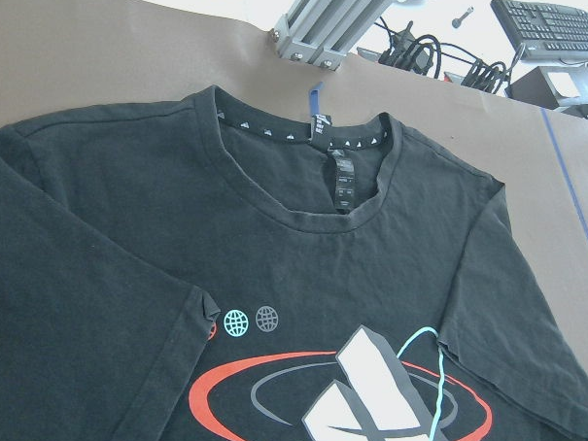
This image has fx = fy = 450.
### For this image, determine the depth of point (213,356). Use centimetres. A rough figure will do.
Close to 29 cm.

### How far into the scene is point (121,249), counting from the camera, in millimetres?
Roughly 280 mm.

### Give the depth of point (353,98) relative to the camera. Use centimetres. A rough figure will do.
Roughly 44 cm from the viewpoint.

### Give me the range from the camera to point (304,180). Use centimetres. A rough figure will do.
It's 38 cm away.

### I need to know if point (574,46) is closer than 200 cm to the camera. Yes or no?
yes

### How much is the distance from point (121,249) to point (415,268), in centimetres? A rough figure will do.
Around 25 cm.

